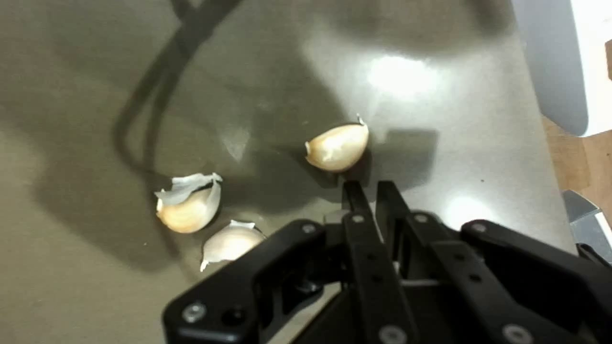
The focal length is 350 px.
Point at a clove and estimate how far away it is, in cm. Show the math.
Pixel: (338, 149)
Edges: (311, 164), (369, 133)
Span in pixels = sqrt((369 - 311)^2 + (164 - 133)^2) = 66 px
Physical span ≈ 3.1 cm
Distance = focal length * physical span / span in pixels = 350 * 3.1 / 66 = 16.4 cm
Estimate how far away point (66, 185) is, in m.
0.178
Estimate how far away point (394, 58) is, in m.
0.157
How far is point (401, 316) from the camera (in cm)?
7.4
